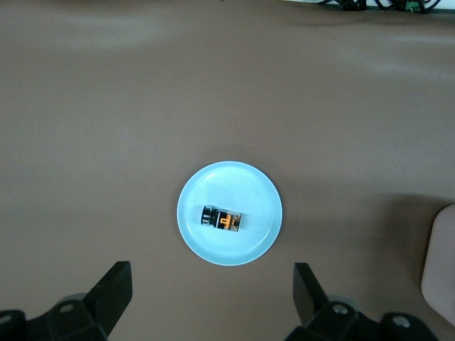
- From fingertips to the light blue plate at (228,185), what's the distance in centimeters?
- I'd put it at 33.9 cm.
